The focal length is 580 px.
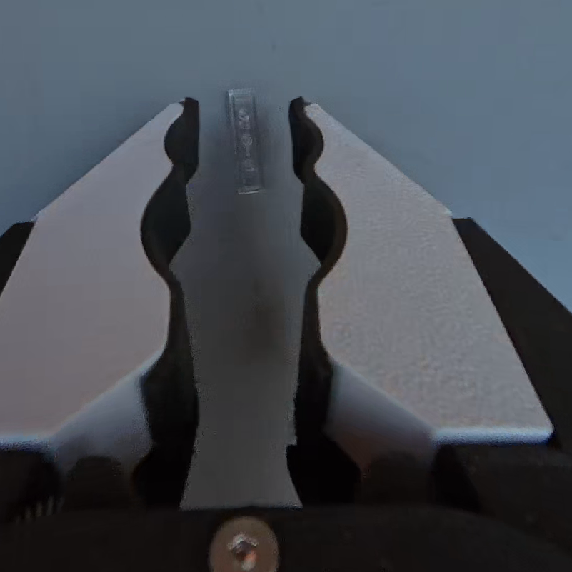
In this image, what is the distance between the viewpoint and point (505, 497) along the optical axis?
0.216 feet

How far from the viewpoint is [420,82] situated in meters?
0.165

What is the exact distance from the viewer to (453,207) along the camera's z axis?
0.162 m

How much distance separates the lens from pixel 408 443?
71 mm

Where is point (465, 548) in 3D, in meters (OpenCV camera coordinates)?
(0.015, 0.021, 0.058)

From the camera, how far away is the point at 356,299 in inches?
3.27

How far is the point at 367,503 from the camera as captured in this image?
0.064 meters

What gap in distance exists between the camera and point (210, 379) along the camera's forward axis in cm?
16.3

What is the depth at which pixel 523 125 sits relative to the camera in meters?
0.163

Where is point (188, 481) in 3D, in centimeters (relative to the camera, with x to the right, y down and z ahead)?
(-2.6, 4.6, 16.1)

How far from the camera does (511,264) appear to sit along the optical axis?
8.9 cm
